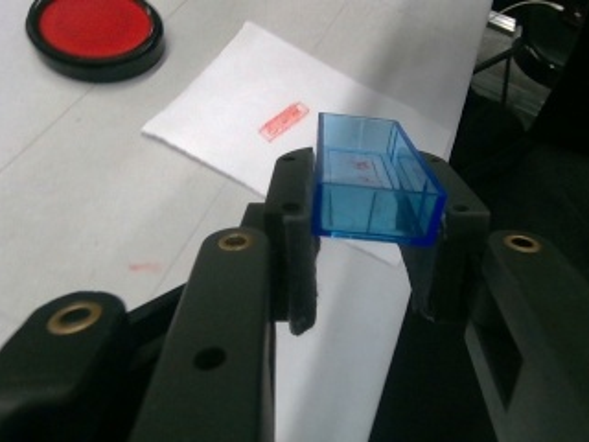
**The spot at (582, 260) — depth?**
approx. 0.214 m

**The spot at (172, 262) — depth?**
approx. 0.187 m

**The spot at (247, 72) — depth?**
approx. 0.249 m

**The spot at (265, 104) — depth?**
approx. 0.238 m

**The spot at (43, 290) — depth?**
approx. 0.174 m

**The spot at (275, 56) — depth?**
approx. 0.259 m

